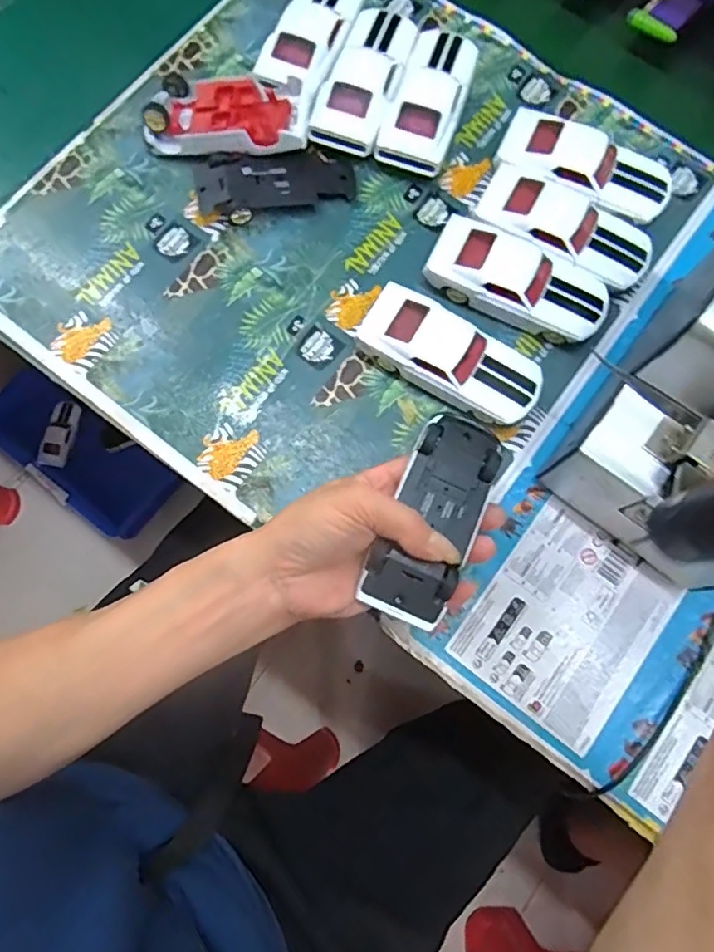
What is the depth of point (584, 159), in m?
0.420
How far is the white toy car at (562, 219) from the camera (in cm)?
42.7
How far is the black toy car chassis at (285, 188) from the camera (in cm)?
44.2
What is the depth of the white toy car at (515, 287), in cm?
41.8
